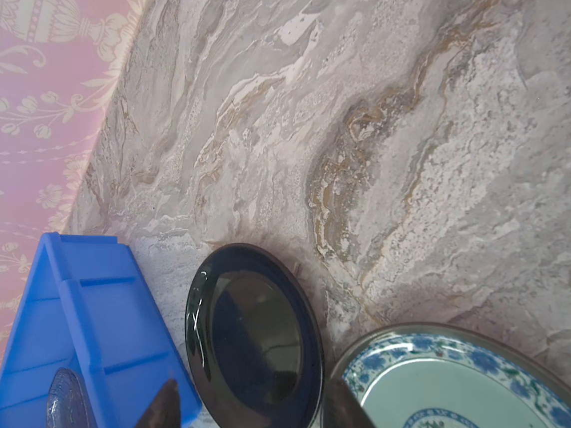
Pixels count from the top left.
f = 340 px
Give the depth of the spot at x=531, y=78 relative to the camera.
(A) 0.049 meters (B) 0.076 meters (C) 0.185 meters (D) 0.119 meters
(C) 0.185 meters
What depth would a depth sensor at the camera report for the spot at x=324, y=249?
(A) 0.448 meters (B) 0.081 meters (C) 0.253 meters (D) 0.143 meters
(C) 0.253 meters
Along the viewing direction, how far away is the spot at x=367, y=268?
(A) 0.099 meters (B) 0.234 meters (C) 0.152 meters (D) 0.064 meters
(B) 0.234 meters
How far from the camera would you say the spot at x=226, y=268 is?
(A) 0.415 meters (B) 0.290 meters (C) 0.203 meters
(B) 0.290 meters
which one is more distant the spot at x=148, y=344 or the spot at x=323, y=198
(A) the spot at x=323, y=198 (B) the spot at x=148, y=344
(B) the spot at x=148, y=344
Quick one: depth of the spot at x=563, y=378?
(A) 0.178 meters (B) 0.116 meters
(A) 0.178 meters
